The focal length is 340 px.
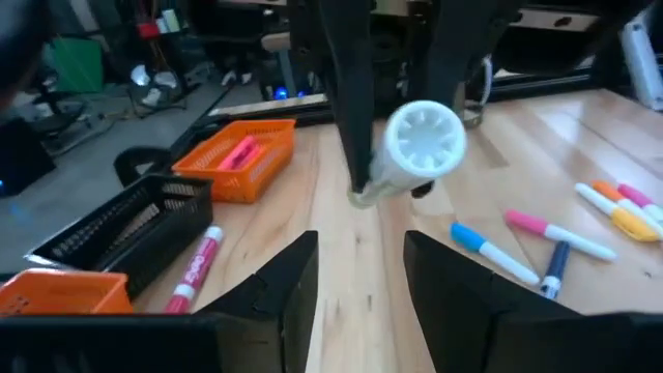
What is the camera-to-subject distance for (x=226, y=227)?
1.300ft

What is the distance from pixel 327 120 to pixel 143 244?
39.7 centimetres

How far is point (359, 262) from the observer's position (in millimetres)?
315

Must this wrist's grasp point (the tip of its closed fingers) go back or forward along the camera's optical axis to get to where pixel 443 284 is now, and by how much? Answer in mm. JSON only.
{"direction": "back", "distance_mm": 32}

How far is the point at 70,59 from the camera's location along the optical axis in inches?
153.53

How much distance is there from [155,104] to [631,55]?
4291mm

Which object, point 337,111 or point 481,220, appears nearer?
point 337,111

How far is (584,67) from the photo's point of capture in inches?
22.70

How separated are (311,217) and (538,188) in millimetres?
253

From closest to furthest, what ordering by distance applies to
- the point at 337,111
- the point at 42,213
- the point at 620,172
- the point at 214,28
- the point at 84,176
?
the point at 337,111 < the point at 214,28 < the point at 620,172 < the point at 42,213 < the point at 84,176

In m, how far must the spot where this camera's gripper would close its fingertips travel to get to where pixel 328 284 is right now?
0.201

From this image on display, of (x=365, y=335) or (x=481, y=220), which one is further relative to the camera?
(x=481, y=220)

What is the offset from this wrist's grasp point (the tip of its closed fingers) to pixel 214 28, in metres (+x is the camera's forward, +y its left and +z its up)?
(0.047, 0.066, 0.095)

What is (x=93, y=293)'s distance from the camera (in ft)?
0.918

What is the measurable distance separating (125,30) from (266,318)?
4.881 meters

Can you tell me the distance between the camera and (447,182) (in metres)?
0.401

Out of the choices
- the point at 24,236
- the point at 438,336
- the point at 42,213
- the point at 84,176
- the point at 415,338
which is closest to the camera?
the point at 438,336

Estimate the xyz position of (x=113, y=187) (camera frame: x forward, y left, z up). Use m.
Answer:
(2.551, 1.688, 0.020)

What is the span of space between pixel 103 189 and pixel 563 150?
2.952 m

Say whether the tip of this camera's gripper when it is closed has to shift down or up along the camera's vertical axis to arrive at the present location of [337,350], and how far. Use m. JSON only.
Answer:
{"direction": "down", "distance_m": 0.099}

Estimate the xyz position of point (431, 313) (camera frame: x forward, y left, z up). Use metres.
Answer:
(0.085, -0.025, -0.032)

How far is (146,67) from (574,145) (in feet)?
14.752

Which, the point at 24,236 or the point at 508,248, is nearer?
the point at 508,248

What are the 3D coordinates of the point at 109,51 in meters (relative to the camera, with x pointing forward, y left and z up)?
(3.884, 2.626, 1.619)

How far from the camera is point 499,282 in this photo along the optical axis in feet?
0.232

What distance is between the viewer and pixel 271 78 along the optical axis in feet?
8.185

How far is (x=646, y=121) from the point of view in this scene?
44.5 cm
